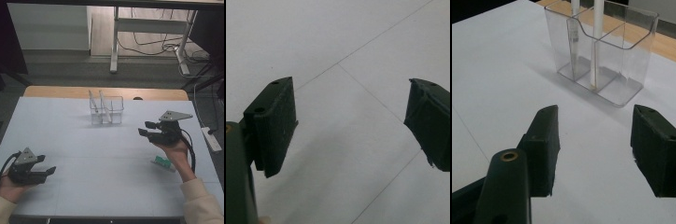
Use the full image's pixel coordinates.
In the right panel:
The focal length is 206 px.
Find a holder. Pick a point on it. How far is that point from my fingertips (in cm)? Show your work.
Where the fingertips would meet: at (593, 122), depth ~ 11.2 cm
Holder: at (602, 49), depth ~ 22.3 cm
Ahead = object depth - fingertip depth = 22.3 - 11.2 = 11.1 cm
Right of the fingertips ~ 1.9 cm
Down from the fingertips ~ -7.2 cm
Total distance = sqrt(ahead**2 + right**2 + down**2) = sqrt(11.1**2 + 1.9**2 + (-7.2)**2) = 13.4 cm
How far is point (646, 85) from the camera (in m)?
0.292
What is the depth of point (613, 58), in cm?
22.1
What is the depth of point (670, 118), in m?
0.249
